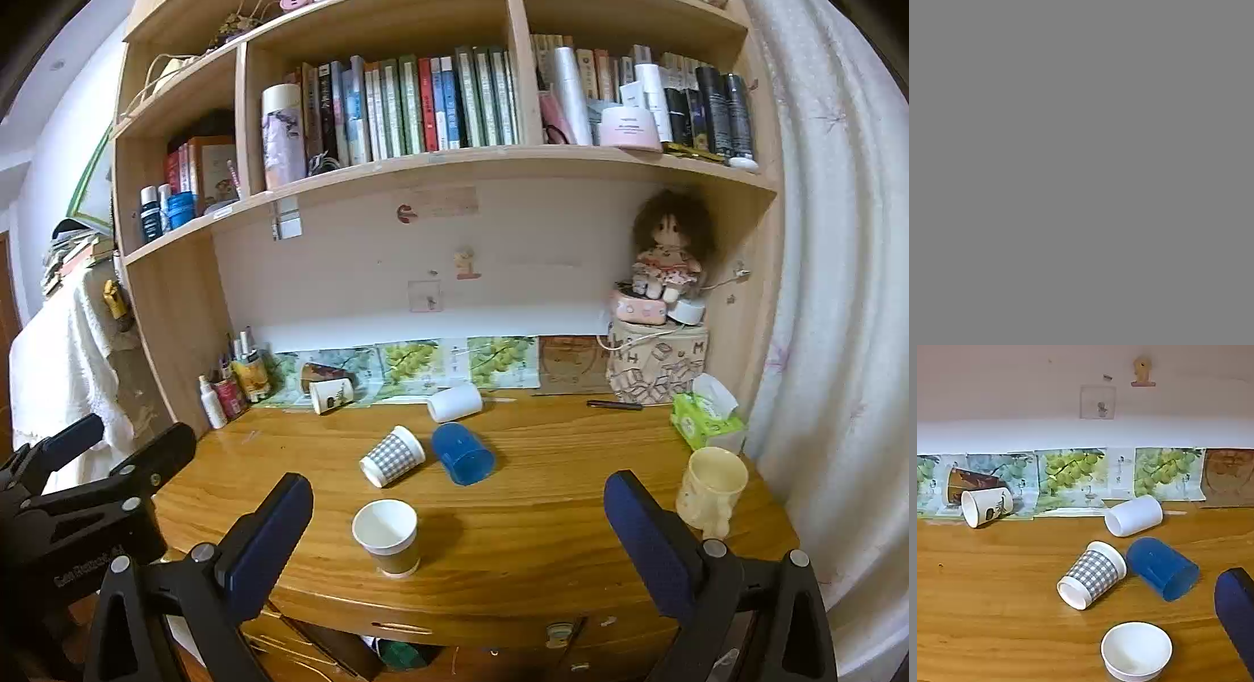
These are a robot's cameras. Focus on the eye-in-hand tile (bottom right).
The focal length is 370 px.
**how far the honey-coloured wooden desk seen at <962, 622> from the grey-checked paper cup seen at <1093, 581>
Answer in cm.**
Straight line: 19.0 centimeters.

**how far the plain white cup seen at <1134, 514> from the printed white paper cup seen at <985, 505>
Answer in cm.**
Straight line: 27.0 centimeters.

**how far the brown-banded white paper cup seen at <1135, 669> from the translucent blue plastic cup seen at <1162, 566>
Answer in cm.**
Straight line: 18.3 centimeters.

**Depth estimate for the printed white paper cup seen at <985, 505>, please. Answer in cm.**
Roughly 66.5 centimeters from the viewpoint.

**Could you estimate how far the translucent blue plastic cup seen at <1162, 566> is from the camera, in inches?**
Approximately 18.8 inches.

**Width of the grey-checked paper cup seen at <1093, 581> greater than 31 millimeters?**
Yes.

